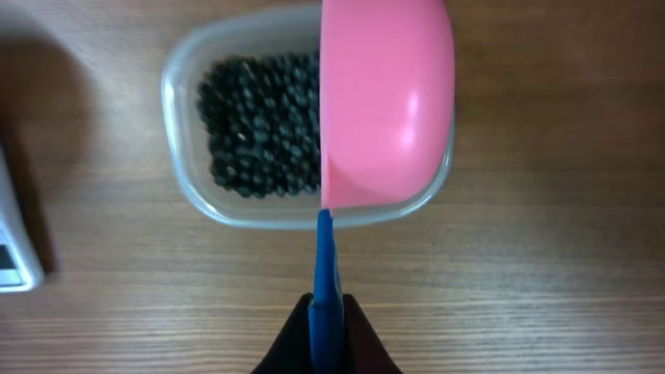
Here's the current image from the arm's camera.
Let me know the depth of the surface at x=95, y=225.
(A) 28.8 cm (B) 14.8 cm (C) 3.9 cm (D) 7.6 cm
A

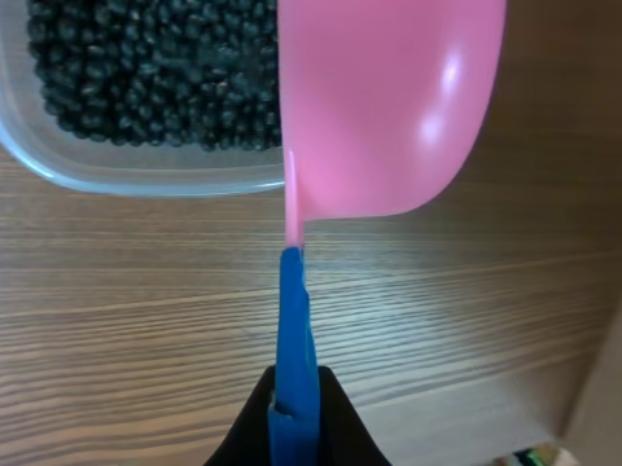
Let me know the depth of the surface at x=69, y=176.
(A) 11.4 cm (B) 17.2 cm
B

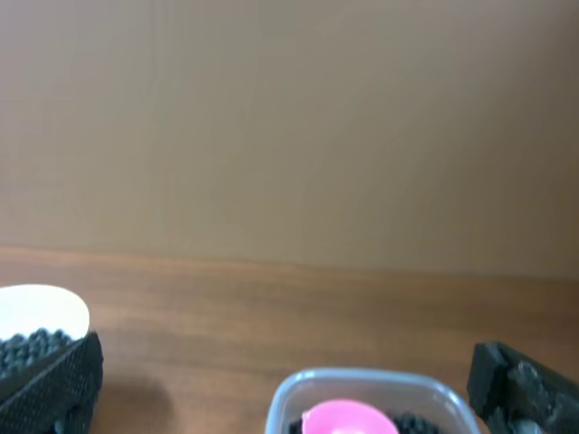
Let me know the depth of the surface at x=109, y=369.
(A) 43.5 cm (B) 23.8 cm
A

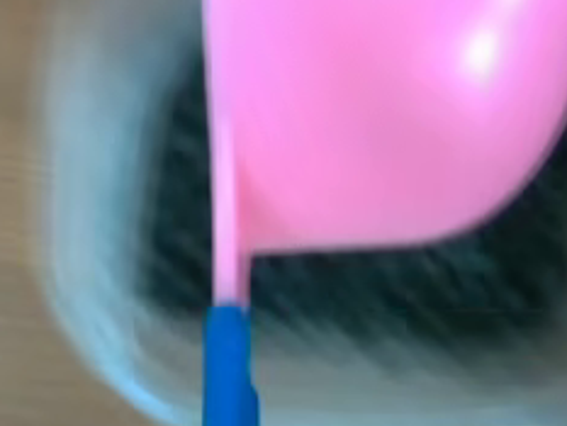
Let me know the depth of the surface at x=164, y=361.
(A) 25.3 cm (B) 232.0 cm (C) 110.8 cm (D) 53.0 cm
A

